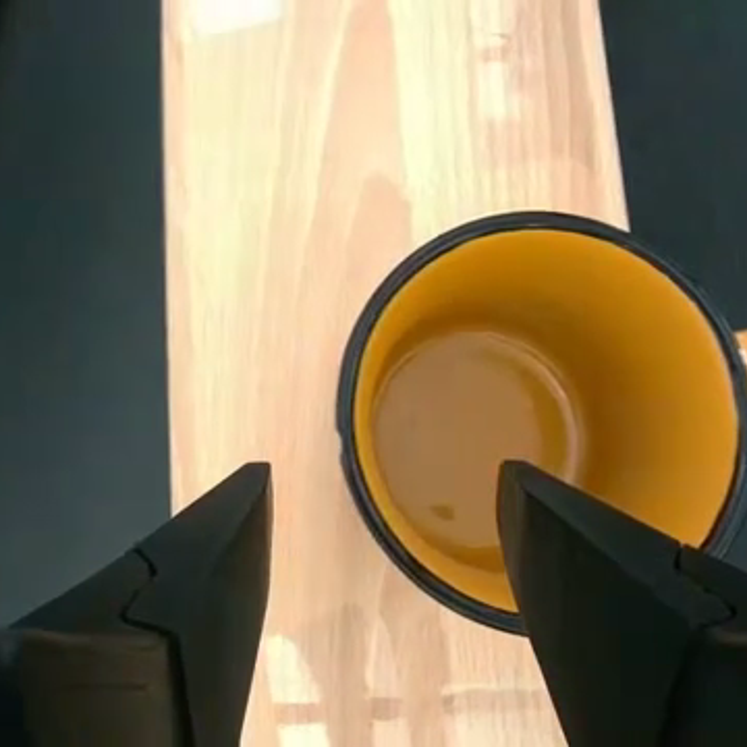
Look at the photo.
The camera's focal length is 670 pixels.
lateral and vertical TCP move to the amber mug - Right by 2.4 inches, up by 0.2 inches.
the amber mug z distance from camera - 8.2 inches.
